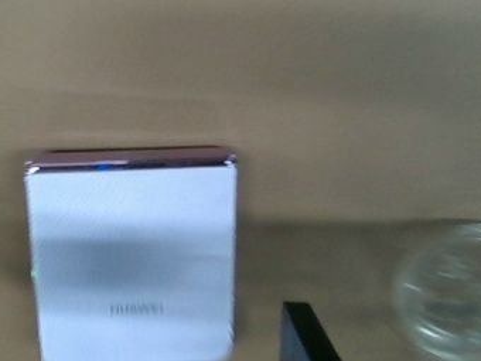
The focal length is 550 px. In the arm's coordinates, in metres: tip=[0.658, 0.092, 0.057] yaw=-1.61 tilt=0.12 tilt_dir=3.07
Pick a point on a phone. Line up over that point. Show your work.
Phone: pixel (132, 262)
Spot straight below the gripper: (132, 244)
Error right in the picture ~ -0.001 m
Error up in the picture ~ -0.007 m
Picture right, in the arm's axes = (cos(yaw), sin(yaw)) = (cos(-1.61), sin(-1.61)) = (-0.039, -0.999)
Picture up, in the arm's axes = (-sin(yaw), cos(yaw)) = (0.999, -0.039)
Move = error right * picture right + error up * picture up = -0.001 * (-0.039, -0.999) + (-0.007) * (0.999, -0.039) = (-0.007, 0.001) m
Goal = tip + move = (0.658, 0.092) + (-0.007, 0.001) = (0.651, 0.093) m
Distance to move = sqrt((-0.007)**2 + 0.001**2) = 0.007 m
Lined up before moving (within 0.02 m)? 0.007 < 0.02, so yes
